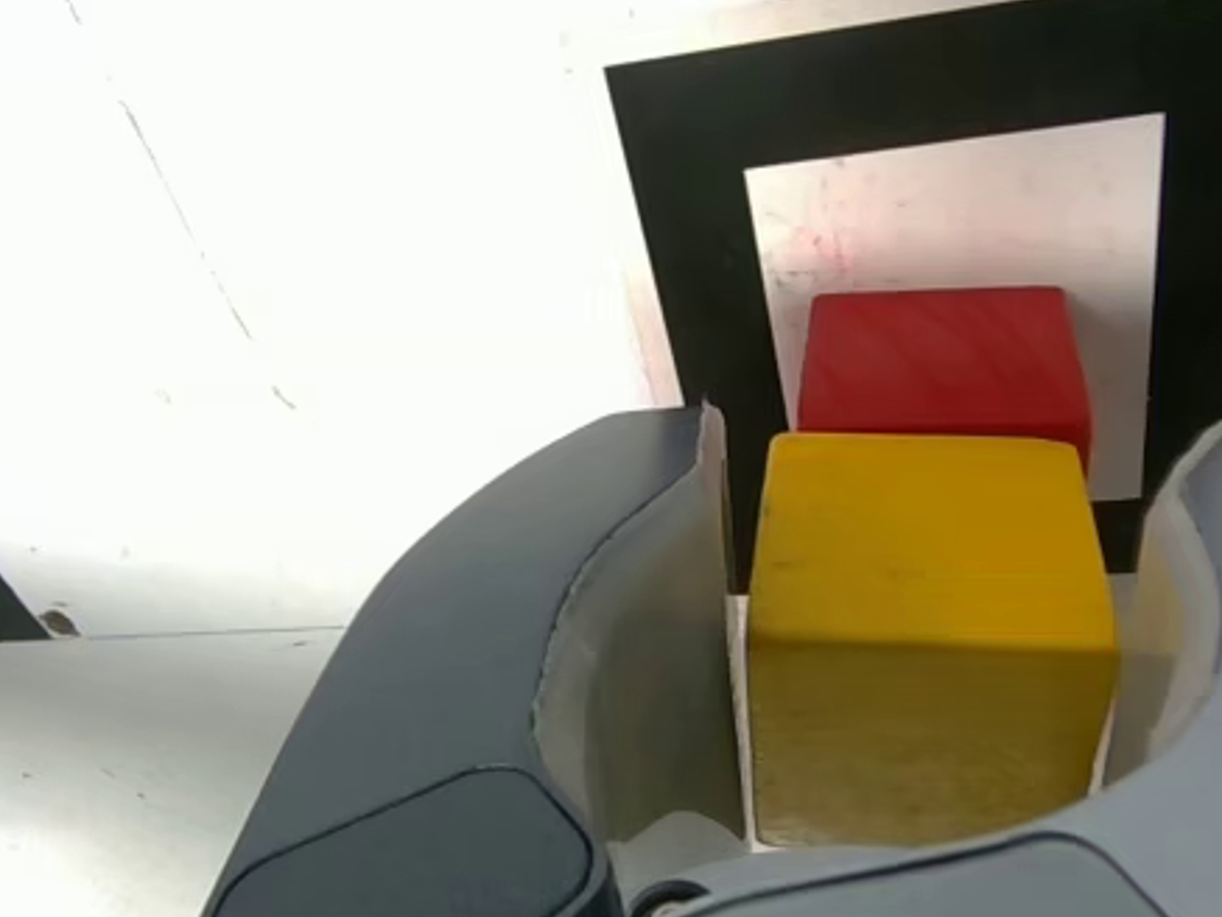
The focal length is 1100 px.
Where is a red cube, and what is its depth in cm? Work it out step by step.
Position in the image: (943, 356)
Edge pixels: (808, 342), (1087, 382)
Size in pixels = sqrt((1087 - 808)^2 + (382 - 342)^2) = 282 px
Actual size ≈ 4.2 cm
Distance from the camera = focal length * actual size / size in pixels = 1100 * 4.2 / 282 = 16.4 cm
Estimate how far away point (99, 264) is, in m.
0.194
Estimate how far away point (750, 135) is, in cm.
16.5
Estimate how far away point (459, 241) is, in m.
0.182
